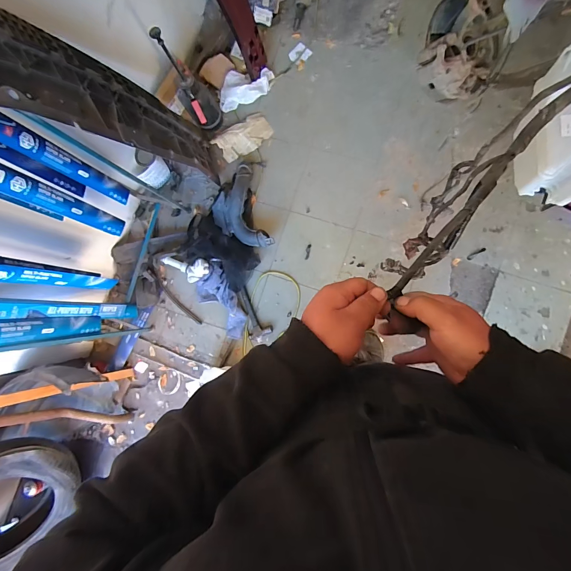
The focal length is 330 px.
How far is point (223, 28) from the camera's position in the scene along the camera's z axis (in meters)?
1.55

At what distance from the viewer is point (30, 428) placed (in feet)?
4.50

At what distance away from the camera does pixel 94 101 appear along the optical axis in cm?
93.2

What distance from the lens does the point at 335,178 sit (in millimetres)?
1413

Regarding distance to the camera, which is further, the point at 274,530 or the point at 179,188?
the point at 179,188

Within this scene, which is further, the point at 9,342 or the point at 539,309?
the point at 539,309

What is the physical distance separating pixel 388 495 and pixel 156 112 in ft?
4.53

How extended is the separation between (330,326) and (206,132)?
1.48 m

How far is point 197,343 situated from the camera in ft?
4.85

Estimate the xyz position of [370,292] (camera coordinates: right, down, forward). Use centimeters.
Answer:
(9.8, 0.9, 37.6)

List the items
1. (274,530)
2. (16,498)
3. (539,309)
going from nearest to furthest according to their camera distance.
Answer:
(274,530) < (539,309) < (16,498)

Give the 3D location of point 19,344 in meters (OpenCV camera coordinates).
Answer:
(-0.746, 0.167, 0.915)

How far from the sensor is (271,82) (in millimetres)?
1519

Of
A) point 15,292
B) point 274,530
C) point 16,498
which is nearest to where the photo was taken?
point 274,530

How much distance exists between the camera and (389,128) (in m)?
1.46

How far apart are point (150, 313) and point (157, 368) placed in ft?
0.84

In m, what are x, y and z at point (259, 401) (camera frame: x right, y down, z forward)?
(-0.026, 0.114, 0.320)

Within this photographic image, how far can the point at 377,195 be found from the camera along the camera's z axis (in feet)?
4.66

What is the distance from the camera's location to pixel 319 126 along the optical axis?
5.154 ft

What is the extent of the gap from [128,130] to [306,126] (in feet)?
2.85

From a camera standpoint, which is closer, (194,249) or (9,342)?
(9,342)

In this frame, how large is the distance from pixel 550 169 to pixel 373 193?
2.736ft

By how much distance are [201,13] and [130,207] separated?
3.271 feet
